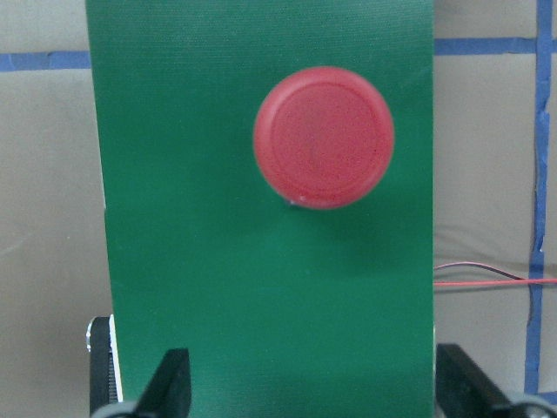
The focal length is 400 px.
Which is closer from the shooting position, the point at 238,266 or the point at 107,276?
the point at 238,266

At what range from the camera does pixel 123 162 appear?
0.179 m

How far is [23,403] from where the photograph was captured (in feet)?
0.873

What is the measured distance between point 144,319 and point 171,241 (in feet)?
0.127

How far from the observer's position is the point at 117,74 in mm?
175

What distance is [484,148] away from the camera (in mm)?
257

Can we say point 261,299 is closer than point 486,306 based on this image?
Yes

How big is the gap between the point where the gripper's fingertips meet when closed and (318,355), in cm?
3.7

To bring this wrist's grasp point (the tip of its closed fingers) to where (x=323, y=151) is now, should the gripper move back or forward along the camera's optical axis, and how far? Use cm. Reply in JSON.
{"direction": "back", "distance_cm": 1.9}

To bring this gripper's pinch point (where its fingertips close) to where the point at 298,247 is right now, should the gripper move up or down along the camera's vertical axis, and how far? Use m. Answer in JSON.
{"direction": "up", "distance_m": 0.040}

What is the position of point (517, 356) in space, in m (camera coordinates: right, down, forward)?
(0.162, 0.101, 0.275)

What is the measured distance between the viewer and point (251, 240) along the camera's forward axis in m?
0.186

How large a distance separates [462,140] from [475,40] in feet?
0.201

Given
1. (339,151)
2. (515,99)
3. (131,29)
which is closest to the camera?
(339,151)

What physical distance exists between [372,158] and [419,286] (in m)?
0.079

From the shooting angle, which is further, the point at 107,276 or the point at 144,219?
the point at 107,276

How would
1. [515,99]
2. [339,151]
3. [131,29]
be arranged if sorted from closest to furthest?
1. [339,151]
2. [131,29]
3. [515,99]

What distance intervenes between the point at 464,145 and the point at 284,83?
0.525ft

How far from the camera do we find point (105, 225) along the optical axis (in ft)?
0.595

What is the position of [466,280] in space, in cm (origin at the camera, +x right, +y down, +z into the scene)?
(12.3, 4.7, 26.7)

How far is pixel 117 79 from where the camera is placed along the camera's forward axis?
17.5cm

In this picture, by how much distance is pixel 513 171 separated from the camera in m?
0.259

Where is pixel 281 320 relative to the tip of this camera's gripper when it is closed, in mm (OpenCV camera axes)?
(-11, -5, 31)

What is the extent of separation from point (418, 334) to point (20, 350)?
0.246 meters

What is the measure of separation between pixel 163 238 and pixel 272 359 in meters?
0.077

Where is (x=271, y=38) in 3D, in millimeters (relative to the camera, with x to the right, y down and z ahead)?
(-4, -74, 176)

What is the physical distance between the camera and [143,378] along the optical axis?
0.629ft
